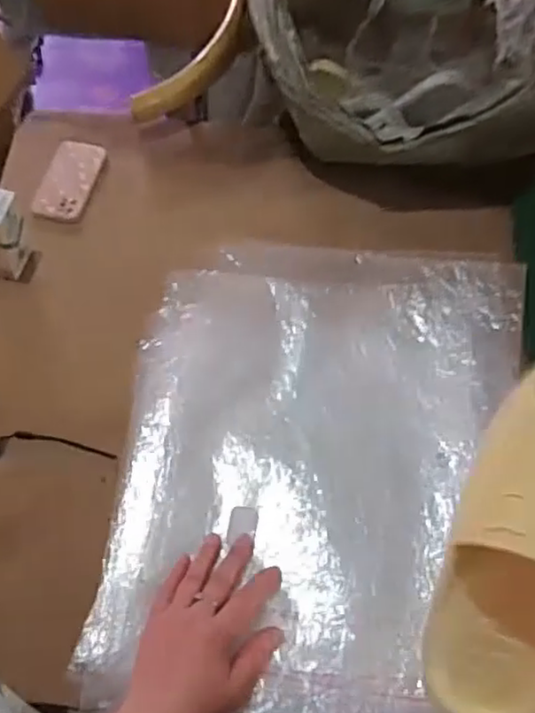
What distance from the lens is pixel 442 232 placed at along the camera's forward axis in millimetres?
1200

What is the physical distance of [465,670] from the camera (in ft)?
1.324

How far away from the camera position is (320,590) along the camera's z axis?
518mm

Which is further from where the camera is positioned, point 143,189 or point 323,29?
point 323,29

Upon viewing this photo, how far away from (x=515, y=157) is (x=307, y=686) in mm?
945

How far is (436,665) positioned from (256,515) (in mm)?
197

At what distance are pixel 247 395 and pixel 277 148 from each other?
2.455 feet

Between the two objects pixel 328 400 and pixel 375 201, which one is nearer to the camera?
pixel 328 400

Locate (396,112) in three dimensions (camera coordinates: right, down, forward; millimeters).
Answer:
(187, -349, 1145)

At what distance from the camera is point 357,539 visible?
0.548 m

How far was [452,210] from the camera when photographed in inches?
47.71

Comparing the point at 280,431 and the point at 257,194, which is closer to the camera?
the point at 280,431

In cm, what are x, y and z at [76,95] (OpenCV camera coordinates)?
(-40.7, -52.2, 147.6)

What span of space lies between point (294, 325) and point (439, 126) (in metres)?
0.572

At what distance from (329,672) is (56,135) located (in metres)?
1.006

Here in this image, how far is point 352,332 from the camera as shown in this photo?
2.177 ft

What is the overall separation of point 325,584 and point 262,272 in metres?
0.317

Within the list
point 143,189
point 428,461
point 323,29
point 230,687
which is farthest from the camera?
point 323,29

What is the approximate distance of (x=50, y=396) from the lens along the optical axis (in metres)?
0.881

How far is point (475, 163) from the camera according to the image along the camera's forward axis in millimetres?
1159

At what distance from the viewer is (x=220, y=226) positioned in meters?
1.153

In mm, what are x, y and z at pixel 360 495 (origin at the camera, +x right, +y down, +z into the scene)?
(82, 126, 570)

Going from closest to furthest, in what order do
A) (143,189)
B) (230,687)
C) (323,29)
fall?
1. (230,687)
2. (143,189)
3. (323,29)
